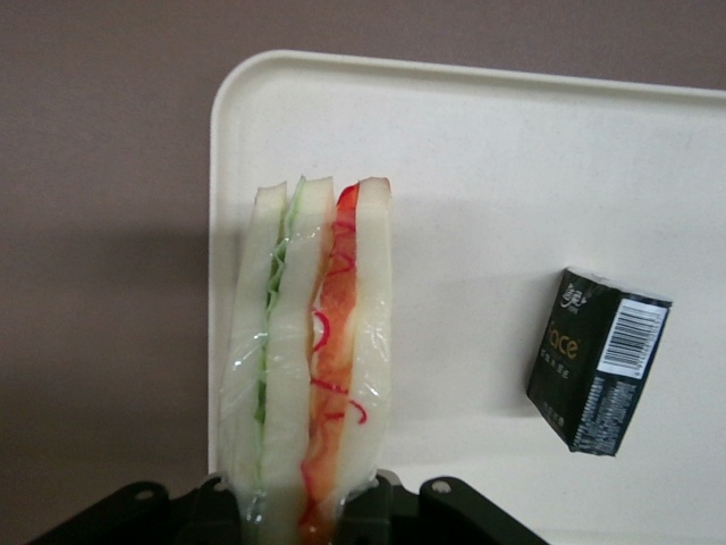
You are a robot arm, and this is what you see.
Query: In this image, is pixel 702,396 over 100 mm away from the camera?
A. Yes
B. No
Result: A.
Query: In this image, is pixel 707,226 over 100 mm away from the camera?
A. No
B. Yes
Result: B.
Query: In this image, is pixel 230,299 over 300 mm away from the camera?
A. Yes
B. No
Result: B.
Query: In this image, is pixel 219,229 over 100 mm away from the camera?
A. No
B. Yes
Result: B.
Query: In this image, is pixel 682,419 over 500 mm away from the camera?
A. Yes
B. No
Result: B.
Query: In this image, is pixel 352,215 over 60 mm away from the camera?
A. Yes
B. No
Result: A.
